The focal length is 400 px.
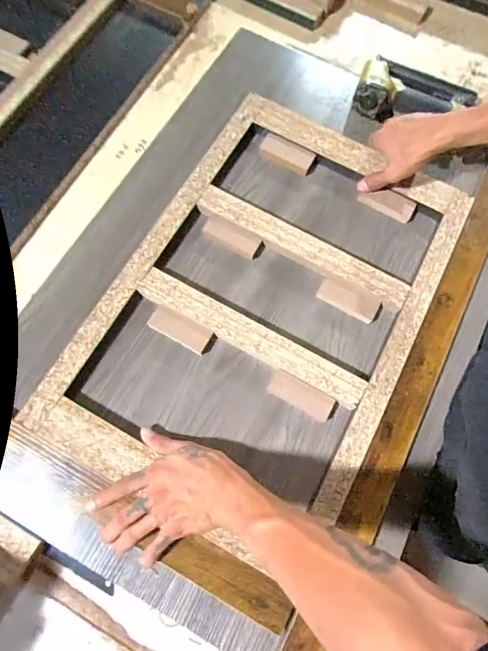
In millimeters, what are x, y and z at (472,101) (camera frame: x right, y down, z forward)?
(381, -372, 666)

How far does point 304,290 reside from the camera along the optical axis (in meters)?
0.550

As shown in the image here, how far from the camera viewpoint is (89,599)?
43.9cm

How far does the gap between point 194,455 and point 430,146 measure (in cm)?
45.3

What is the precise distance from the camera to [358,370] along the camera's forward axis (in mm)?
519

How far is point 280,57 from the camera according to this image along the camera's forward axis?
688mm

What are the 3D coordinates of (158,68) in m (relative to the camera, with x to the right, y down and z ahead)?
(-0.140, -0.425, 0.661)

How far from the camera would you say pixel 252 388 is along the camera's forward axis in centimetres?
50.9

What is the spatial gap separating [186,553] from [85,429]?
6.96 inches

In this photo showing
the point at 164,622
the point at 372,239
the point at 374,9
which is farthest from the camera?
the point at 374,9

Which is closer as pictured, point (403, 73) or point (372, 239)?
point (372, 239)

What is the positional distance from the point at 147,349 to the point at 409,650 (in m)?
0.394

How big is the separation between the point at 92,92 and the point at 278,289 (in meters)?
0.440

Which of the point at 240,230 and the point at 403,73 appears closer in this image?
the point at 240,230

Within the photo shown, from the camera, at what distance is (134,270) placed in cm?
51.6

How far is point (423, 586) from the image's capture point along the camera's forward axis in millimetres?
266

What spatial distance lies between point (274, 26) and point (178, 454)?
2.420ft

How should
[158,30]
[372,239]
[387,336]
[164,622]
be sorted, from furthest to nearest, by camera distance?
[158,30]
[372,239]
[387,336]
[164,622]

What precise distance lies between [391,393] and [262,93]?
1.682 feet

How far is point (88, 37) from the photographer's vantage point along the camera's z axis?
63.2cm

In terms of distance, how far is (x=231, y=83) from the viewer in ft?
2.075

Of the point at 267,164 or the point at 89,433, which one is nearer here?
the point at 89,433

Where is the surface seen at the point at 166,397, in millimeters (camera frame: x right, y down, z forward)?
(-96, 89, 499)
